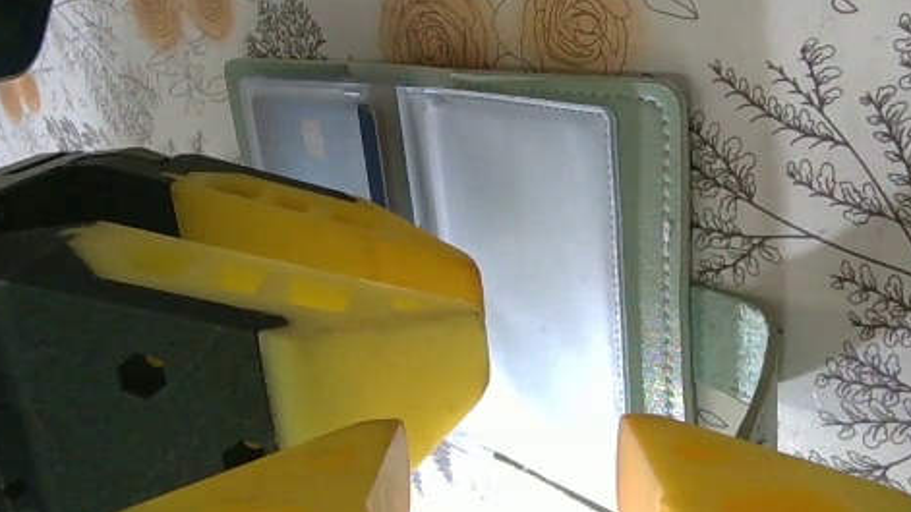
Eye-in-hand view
If this photo were cut into a left photo and a right photo, which one, right or left, would the blue card at (316, 143) mostly fit into?
Left.
If a spotlight crossed the photo starting at the right edge, would it light the blue card at (316, 143) after or before lighting the centre?
After.
